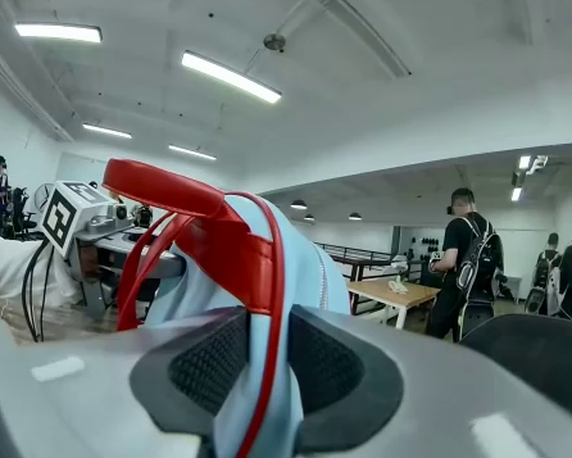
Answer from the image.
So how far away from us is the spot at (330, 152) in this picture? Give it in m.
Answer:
2.93 m
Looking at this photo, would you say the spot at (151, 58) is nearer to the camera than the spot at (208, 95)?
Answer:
yes
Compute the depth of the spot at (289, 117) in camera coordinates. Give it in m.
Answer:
3.64 m
